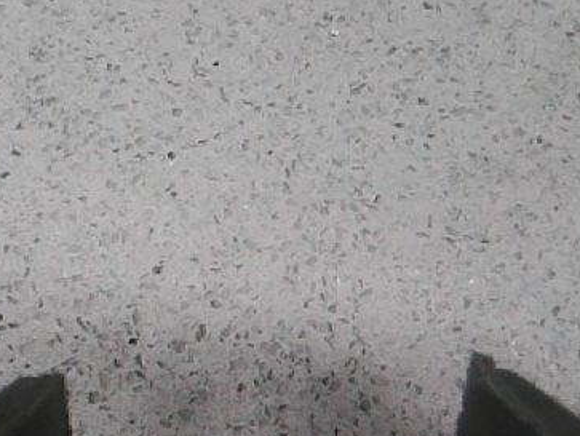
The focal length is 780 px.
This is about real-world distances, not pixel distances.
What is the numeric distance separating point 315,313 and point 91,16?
0.107 m

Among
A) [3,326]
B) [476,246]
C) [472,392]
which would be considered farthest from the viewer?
[476,246]

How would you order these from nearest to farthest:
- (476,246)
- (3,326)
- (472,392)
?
(472,392) < (3,326) < (476,246)

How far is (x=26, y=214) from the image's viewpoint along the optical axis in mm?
200

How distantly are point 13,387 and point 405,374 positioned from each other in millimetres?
114

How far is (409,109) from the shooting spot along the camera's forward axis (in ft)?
0.747

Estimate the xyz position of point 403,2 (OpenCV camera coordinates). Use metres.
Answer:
(0.034, -0.065, 0.242)

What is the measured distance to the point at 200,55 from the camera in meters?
0.226

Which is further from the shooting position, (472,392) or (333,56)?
(333,56)

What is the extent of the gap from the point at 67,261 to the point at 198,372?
0.044m

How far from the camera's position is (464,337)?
203 millimetres

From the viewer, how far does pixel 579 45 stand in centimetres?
24.5

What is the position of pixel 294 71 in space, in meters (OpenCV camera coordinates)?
(0.001, -0.042, 0.228)

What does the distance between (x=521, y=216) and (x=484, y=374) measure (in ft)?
0.381

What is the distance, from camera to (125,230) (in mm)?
202

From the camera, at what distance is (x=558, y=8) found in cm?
24.9

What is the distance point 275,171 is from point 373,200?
0.028 metres

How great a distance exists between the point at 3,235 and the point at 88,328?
33mm

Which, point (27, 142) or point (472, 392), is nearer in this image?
point (472, 392)

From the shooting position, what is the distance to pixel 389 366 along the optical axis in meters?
0.197

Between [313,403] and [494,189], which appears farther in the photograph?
[494,189]

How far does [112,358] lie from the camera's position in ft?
0.619

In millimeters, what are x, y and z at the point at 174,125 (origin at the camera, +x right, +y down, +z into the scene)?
(-32, -26, 216)
